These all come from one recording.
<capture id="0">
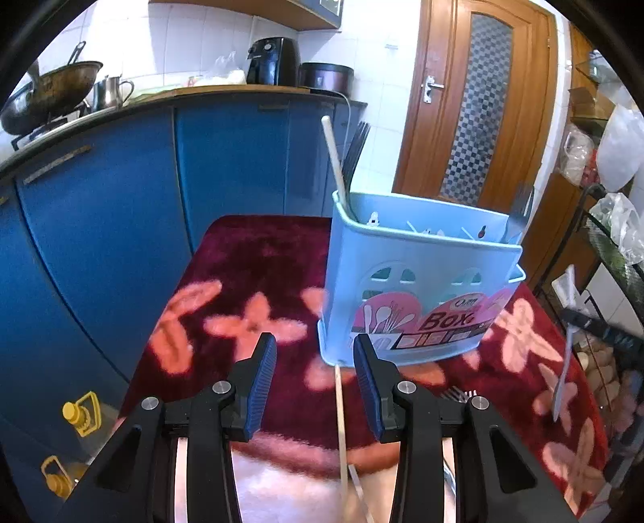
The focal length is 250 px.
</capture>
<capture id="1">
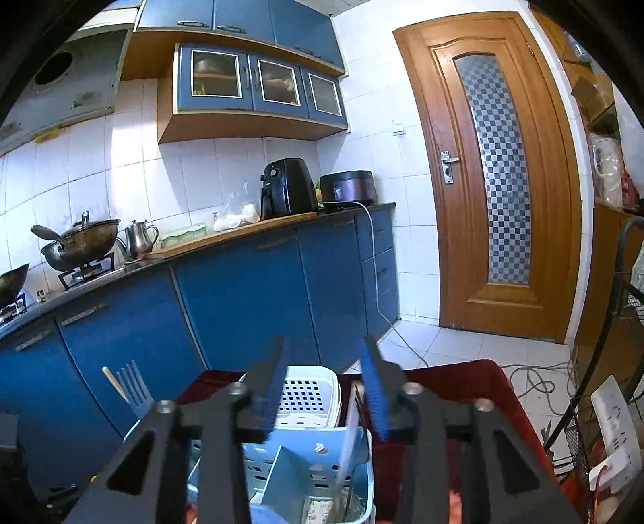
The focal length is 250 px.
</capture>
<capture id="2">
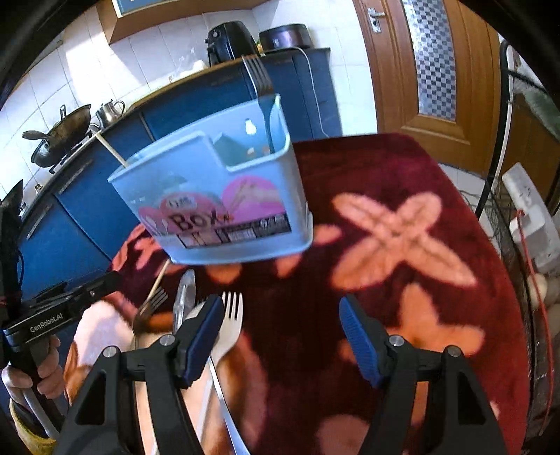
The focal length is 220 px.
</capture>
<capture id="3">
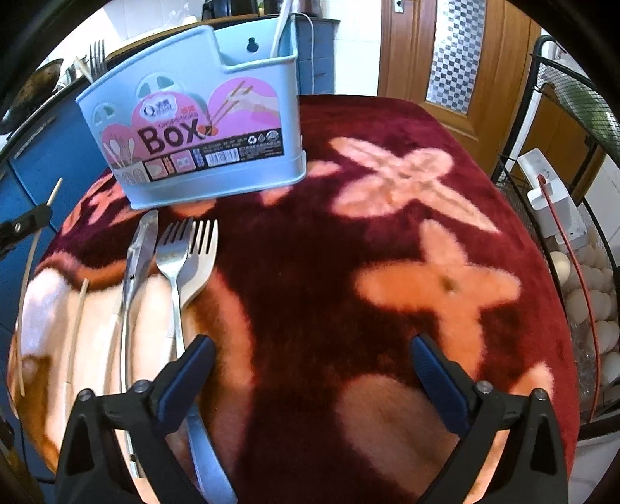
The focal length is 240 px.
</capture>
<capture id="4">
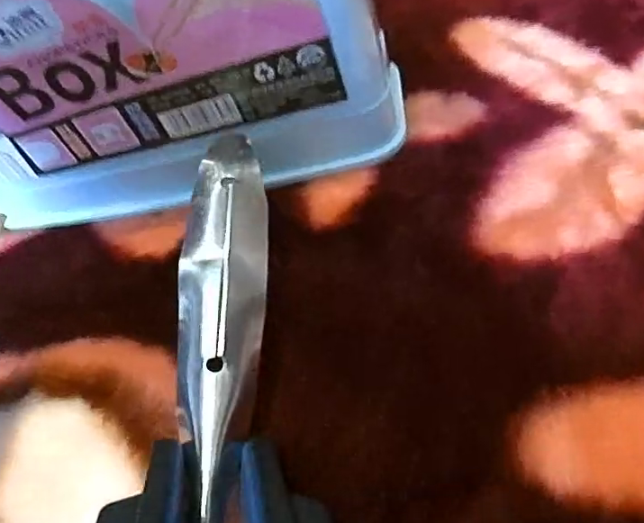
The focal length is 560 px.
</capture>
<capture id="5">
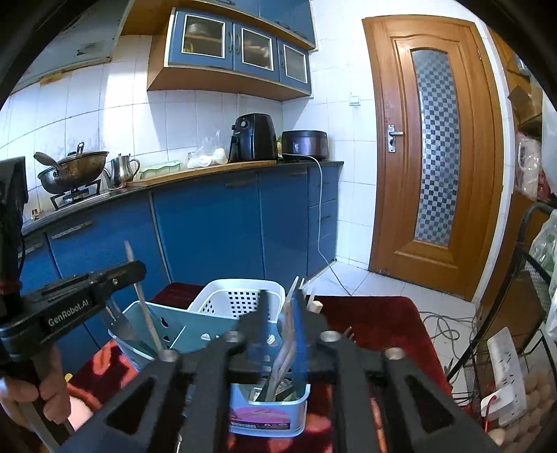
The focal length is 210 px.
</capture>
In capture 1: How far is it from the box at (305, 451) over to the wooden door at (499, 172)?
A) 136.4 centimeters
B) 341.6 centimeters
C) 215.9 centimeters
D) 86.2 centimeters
A) 136.4 centimeters
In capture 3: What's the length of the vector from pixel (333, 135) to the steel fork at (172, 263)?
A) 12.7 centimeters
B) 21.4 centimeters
B) 21.4 centimeters
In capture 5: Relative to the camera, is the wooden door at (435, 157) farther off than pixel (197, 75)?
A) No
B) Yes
B) Yes
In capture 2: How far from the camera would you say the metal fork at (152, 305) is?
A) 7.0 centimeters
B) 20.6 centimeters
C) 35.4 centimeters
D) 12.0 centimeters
B) 20.6 centimeters
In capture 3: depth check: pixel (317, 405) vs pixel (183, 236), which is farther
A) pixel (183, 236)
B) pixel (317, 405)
A) pixel (183, 236)
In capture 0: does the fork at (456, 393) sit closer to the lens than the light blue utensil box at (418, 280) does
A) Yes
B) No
B) No
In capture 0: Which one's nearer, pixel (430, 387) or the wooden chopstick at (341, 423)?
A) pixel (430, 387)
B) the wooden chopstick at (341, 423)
B) the wooden chopstick at (341, 423)
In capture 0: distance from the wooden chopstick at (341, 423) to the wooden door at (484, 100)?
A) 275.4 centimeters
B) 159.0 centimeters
B) 159.0 centimeters
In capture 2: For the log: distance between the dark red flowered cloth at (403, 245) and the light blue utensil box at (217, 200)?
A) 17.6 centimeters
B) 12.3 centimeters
A) 17.6 centimeters
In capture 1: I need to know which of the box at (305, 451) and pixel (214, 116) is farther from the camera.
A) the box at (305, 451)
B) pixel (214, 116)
B) pixel (214, 116)
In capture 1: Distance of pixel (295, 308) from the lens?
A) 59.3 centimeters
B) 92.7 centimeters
B) 92.7 centimeters
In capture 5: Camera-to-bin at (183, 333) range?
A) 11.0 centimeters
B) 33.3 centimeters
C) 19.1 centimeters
C) 19.1 centimeters
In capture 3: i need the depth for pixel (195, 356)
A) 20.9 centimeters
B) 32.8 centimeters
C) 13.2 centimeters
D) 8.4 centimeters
D) 8.4 centimeters
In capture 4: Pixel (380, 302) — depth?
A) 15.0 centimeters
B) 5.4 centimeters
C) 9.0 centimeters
A) 15.0 centimeters
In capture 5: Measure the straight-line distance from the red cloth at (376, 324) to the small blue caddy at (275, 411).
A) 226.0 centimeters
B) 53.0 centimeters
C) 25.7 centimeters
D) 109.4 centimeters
C) 25.7 centimeters
